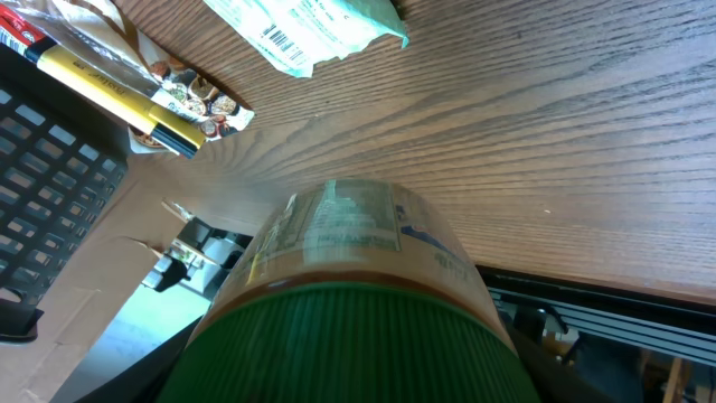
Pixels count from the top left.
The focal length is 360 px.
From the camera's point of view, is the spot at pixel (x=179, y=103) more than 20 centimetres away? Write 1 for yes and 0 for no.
1

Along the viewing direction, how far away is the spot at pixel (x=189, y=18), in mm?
Roughly 218 millimetres from the viewpoint.

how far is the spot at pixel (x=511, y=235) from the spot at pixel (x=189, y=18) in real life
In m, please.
About 0.258 metres, straight-line.

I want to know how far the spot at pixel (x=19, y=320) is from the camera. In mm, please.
Somewhere near 433 millimetres.

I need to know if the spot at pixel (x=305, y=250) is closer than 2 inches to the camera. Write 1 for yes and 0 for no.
0

